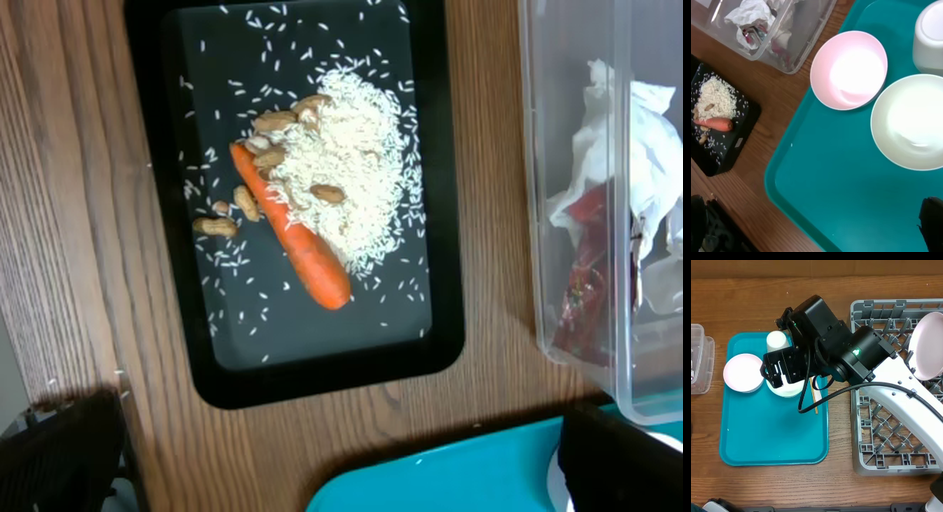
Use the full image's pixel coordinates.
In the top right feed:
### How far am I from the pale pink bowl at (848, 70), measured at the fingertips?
Estimated at 30.8cm.

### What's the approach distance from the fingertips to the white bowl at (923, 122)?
The white bowl at (923, 122): 21.3cm.

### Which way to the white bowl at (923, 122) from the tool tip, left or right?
That's right.

